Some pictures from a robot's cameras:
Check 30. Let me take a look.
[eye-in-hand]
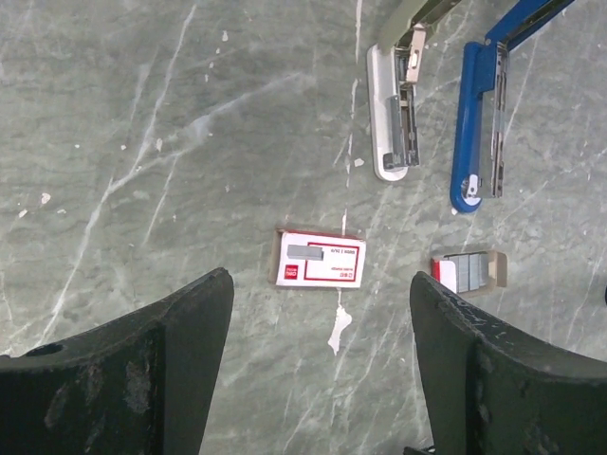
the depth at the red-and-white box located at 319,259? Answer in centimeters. Around 29.2 cm
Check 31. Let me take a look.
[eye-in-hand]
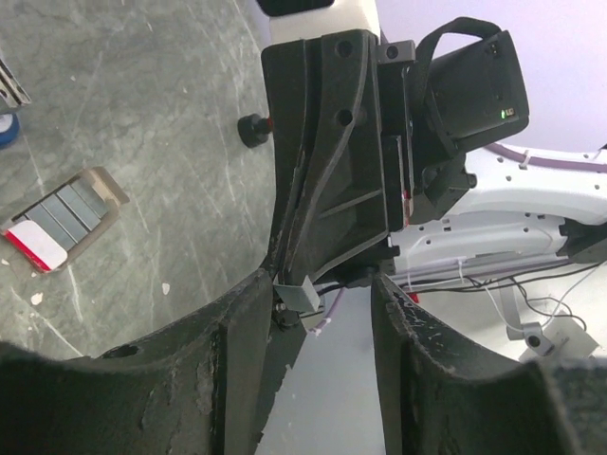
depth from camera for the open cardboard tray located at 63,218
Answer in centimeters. Around 29.1 cm
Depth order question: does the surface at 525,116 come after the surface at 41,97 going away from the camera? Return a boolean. False
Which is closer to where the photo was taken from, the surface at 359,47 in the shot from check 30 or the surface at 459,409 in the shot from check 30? The surface at 459,409 in the shot from check 30
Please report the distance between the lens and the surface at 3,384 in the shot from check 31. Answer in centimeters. Around 3.8 cm
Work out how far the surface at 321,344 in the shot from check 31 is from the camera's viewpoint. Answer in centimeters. Around 59.6 cm
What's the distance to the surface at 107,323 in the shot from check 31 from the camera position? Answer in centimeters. Around 31.0 cm
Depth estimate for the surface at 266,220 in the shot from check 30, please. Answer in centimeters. Around 29.0 cm
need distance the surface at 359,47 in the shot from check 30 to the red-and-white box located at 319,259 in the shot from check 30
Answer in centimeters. Around 16.6 cm
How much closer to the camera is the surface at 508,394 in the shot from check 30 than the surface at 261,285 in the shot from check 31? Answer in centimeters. 7.4 cm
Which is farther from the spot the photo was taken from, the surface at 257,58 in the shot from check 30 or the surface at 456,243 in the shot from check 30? The surface at 456,243 in the shot from check 30
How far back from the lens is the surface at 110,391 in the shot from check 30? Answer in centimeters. Around 7.2 cm
